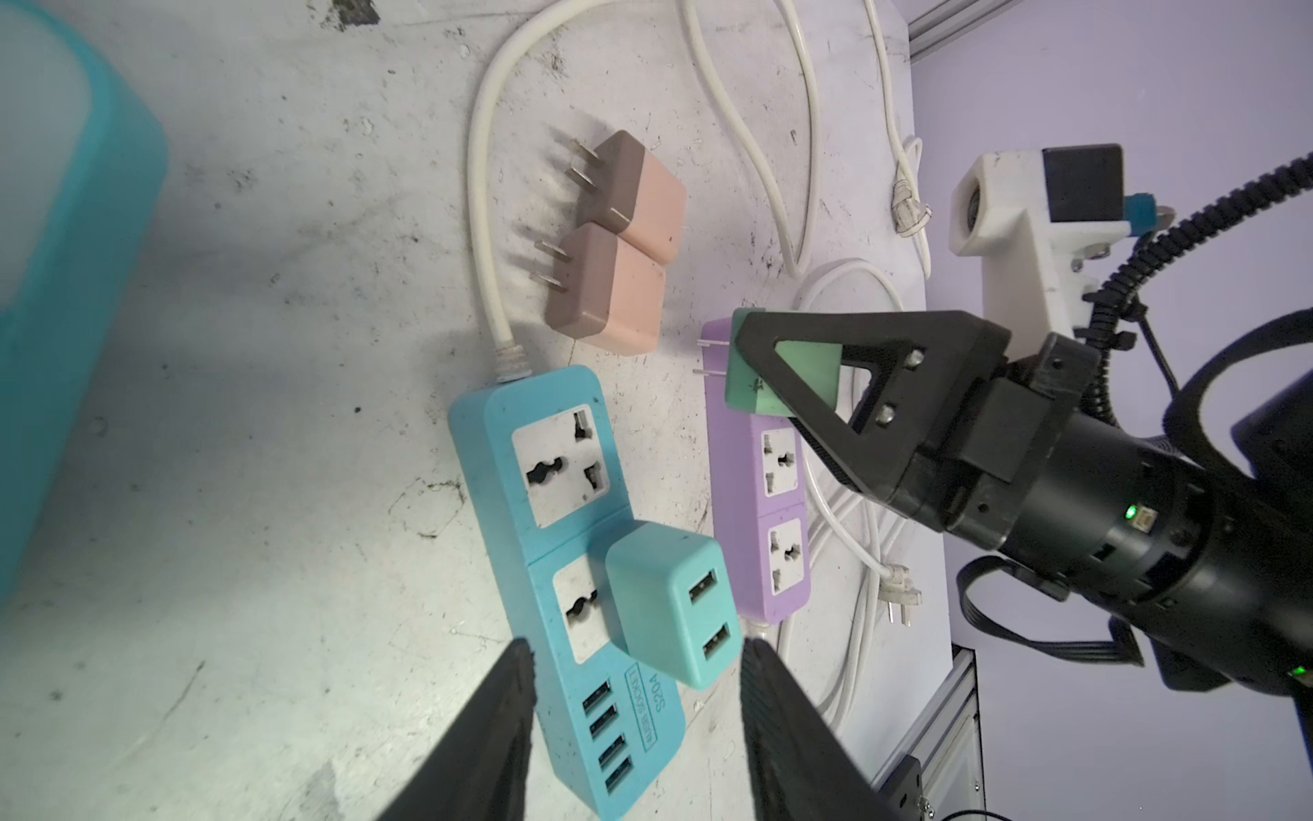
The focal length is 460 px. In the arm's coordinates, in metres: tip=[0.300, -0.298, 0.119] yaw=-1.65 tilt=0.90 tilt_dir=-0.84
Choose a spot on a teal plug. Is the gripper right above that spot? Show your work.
Teal plug: at (667, 574)
Where the gripper would land: (456, 583)
Gap right in the image ≈ 0.035 m
Gap up in the image ≈ 0.010 m
Image right, in the arm's axes = (cos(yaw), sin(yaw)) = (cos(-1.65), sin(-1.65)) = (-0.079, -0.997)
Image up, in the arm's axes = (-sin(yaw), cos(yaw)) = (0.997, -0.079)
Move = gap right · image right + gap up · image up = 0.035 · (-0.079, -0.997) + 0.010 · (0.997, -0.079) = (0.007, -0.036) m
New position = tip + move = (0.300, -0.298) + (0.007, -0.036) = (0.307, -0.334) m
Distance to move = √(0.007² + (-0.036)²) = 0.037 m
Lined up (within 0.02 m)? 0.037 ≥ 0.02, so no
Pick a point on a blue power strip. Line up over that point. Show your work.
Blue power strip: at (608, 705)
Where the gripper would land: (456, 583)
Gap right in the image ≈ 0.050 m
Gap up in the image ≈ -0.044 m
Image right, in the arm's axes = (cos(yaw), sin(yaw)) = (cos(-1.65), sin(-1.65)) = (-0.079, -0.997)
Image up, in the arm's axes = (-sin(yaw), cos(yaw)) = (0.997, -0.079)
Move = gap right · image right + gap up · image up = 0.050 · (-0.079, -0.997) + (-0.044) · (0.997, -0.079) = (-0.048, -0.046) m
New position = tip + move = (0.300, -0.298) + (-0.048, -0.046) = (0.252, -0.344) m
Distance to move = √((-0.048)² + (-0.046)²) = 0.066 m
Already lined up (within 0.02 m)? 0.066 ≥ 0.02, so no
